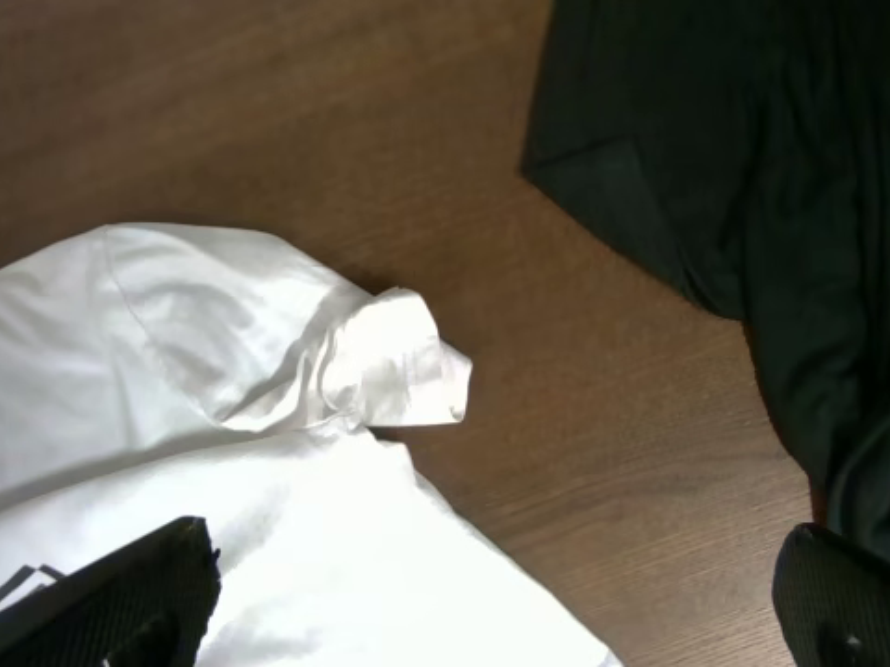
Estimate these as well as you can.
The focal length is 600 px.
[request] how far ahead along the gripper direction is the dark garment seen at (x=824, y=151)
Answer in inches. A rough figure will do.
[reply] 10 in from the fingertips.
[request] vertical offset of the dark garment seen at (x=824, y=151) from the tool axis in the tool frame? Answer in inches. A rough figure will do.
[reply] It's 1 in up.
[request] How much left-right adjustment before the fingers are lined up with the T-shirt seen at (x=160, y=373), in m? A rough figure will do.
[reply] I'd say 0.19 m to the left.
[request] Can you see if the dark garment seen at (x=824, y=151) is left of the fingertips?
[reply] nope
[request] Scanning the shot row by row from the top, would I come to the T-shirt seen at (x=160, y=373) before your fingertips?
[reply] Yep.
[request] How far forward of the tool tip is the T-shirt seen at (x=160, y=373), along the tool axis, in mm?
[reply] Close to 219 mm.
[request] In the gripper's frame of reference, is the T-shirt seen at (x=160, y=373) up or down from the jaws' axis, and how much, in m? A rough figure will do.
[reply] Move 0.09 m down.
